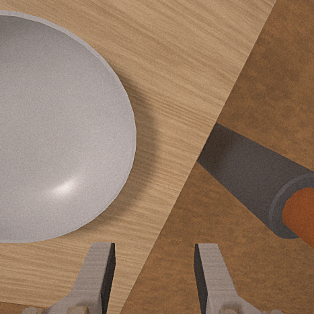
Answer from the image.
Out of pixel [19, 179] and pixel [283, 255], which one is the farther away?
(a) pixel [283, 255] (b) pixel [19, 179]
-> (a)
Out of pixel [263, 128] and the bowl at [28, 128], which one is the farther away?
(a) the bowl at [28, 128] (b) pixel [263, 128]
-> (b)
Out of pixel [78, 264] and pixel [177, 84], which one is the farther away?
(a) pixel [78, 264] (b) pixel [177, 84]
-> (a)
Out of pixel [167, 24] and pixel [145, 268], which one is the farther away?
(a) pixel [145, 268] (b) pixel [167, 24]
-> (a)
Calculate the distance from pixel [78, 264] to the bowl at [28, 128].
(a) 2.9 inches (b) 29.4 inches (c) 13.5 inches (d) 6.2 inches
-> (d)
